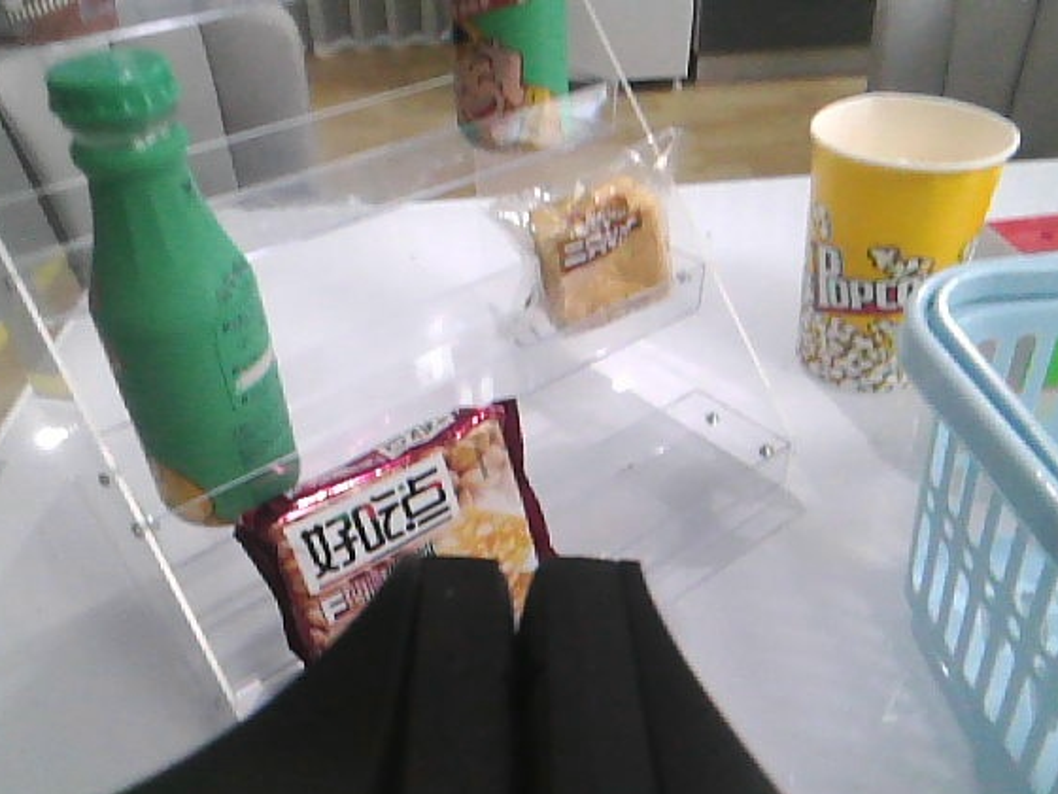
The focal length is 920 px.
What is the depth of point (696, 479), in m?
0.590
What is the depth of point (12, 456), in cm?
63.1
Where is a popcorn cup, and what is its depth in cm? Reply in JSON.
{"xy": [907, 165], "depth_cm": 53.2}
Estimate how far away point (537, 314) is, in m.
0.525
